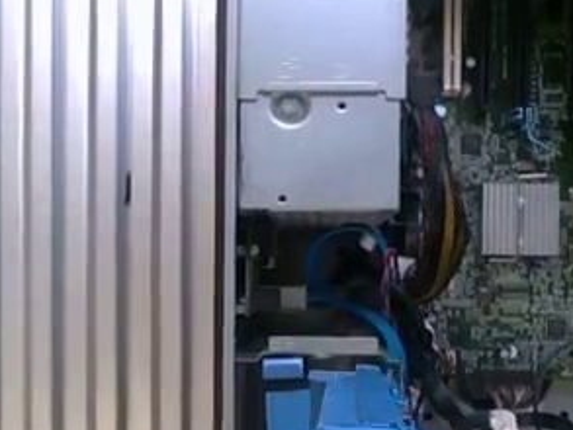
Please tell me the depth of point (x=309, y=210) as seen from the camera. about 306 mm
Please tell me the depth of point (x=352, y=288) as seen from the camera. about 381 mm
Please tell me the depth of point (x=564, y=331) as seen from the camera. about 440 mm
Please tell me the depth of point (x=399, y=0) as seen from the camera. about 311 mm
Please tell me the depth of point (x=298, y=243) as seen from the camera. about 382 mm
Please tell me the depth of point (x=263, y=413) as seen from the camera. about 311 mm
